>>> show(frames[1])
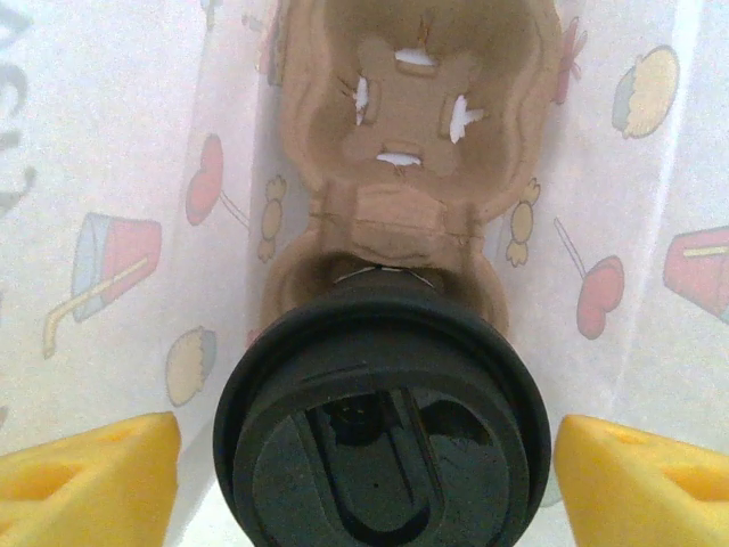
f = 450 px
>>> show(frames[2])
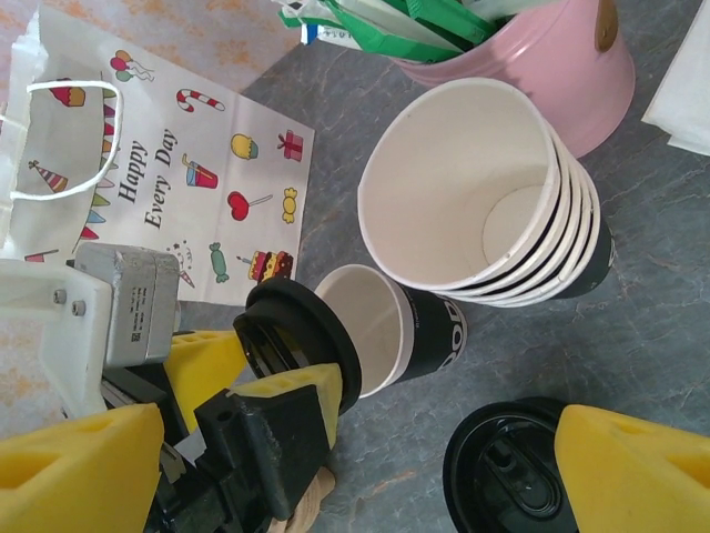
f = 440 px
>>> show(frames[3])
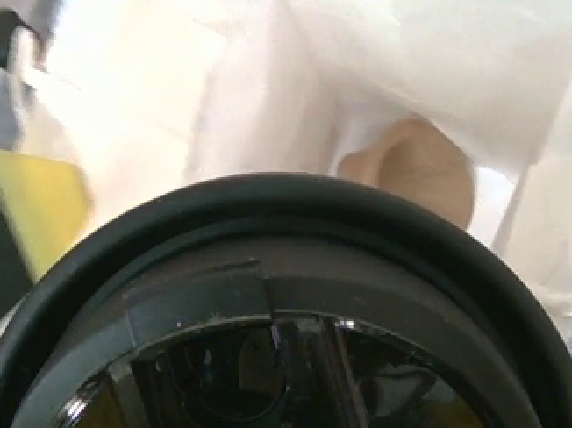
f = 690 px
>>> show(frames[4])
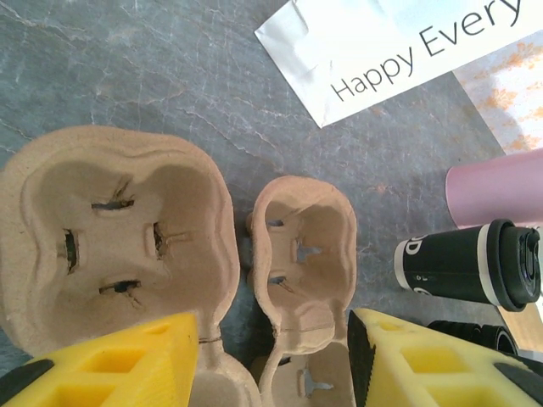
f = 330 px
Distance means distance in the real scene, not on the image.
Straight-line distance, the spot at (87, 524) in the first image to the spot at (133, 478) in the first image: 0.5 inches.
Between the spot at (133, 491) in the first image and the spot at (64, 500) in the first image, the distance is 0.7 inches.
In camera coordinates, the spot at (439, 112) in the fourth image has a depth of 21.4 inches.
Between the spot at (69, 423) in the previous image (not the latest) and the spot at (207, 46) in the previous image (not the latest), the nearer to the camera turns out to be the spot at (69, 423) in the previous image (not the latest).
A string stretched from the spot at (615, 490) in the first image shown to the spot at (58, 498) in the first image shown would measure 3.3 inches.
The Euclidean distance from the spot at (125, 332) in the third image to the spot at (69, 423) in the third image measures 0.5 inches.
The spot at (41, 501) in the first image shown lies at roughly 2.4 inches from the camera.
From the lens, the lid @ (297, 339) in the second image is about 8.9 inches away.
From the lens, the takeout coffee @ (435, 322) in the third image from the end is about 11.8 inches away.
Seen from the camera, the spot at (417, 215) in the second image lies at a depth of 8.9 inches.
